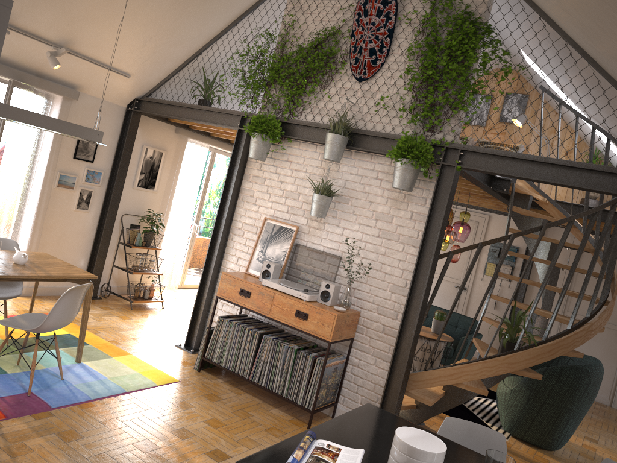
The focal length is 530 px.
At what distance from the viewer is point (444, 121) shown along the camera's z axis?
4500 mm

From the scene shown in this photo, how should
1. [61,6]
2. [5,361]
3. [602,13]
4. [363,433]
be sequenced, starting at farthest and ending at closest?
[61,6] > [5,361] > [602,13] > [363,433]

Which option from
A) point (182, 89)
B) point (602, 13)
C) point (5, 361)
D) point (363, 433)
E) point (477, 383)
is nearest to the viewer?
point (363, 433)

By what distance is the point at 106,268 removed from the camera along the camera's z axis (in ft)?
22.4

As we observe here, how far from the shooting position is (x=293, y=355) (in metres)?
4.48

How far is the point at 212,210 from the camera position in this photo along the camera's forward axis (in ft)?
28.1

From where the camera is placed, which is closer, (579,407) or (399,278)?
(399,278)

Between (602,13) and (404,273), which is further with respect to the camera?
(404,273)

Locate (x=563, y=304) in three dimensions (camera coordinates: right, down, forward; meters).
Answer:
(3.87, 1.44, 8.09)

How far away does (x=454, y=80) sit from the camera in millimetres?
4432

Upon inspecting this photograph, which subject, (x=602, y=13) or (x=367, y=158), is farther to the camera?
(x=367, y=158)

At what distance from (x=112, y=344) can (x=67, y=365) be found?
76 cm

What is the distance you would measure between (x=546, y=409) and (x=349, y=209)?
2.69 meters

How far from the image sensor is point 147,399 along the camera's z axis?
413 cm

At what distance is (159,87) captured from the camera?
6375 mm

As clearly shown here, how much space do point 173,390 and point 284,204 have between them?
1.97 m

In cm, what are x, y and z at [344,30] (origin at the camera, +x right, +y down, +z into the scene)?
(34, -171, 513)

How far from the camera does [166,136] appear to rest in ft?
23.6

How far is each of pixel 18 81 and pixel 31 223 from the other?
4.93 ft

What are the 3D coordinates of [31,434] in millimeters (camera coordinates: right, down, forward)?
(-1685, 1372, 3248)

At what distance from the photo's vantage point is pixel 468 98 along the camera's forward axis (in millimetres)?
4383

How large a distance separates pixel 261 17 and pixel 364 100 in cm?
185

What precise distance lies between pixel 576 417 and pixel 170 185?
217 inches
